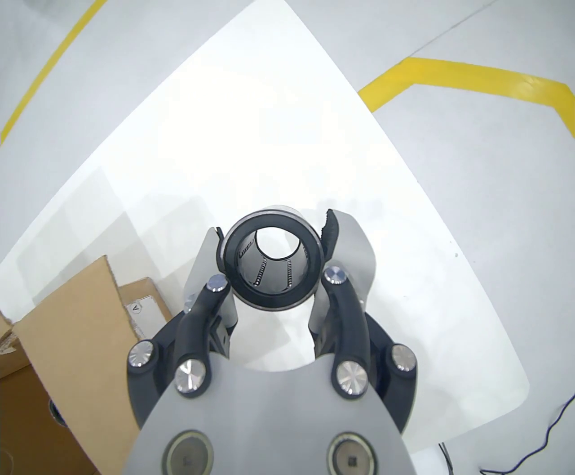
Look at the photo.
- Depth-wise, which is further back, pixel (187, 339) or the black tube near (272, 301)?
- The black tube near (272, 301).
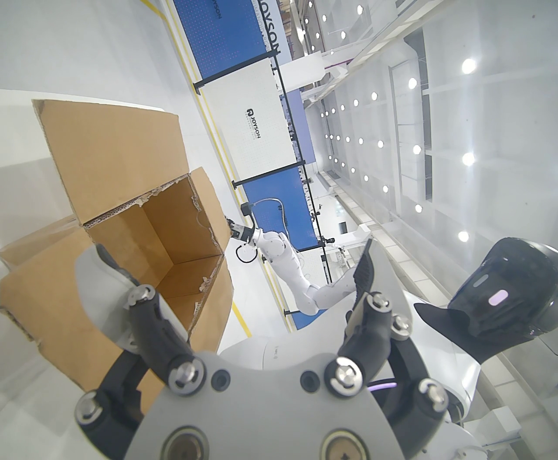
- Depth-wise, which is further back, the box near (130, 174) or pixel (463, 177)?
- Pixel (463, 177).
